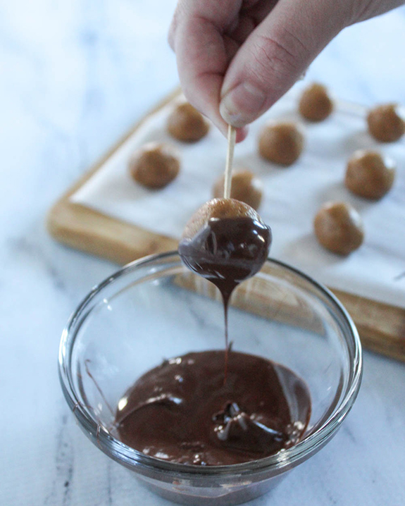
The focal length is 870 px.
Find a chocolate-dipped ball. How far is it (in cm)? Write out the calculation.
Position in the image: (225, 243)
Endpoints: (207, 278), (246, 204)
Apparent size = √((246 − 207)² + (278 − 204)²) = 84 px
Physical size ≈ 3.0 cm
Distance = focal length × physical size / apparent size = 870 × 3.0 / 84 = 31.1 cm
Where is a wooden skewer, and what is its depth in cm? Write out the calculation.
Position in the image: (229, 161)
Endpoints: (226, 198), (232, 126)
Apparent size = √((232 − 226)² + (198 − 126)²) = 72 px
Physical size ≈ 2.7 cm
Distance = focal length × physical size / apparent size = 870 × 2.7 / 72 = 32.6 cm
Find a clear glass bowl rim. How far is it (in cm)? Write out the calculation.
Position in the image: (187, 469)
Endpoints: (60, 382), (350, 407)
Apparent size = √((350 − 60)² + (407 − 382)²) = 291 px
Physical size ≈ 9.9 cm
Distance = focal length × physical size / apparent size = 870 × 9.9 / 291 = 29.6 cm
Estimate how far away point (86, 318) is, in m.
0.350
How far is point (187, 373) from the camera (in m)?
0.354
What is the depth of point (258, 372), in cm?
35.3
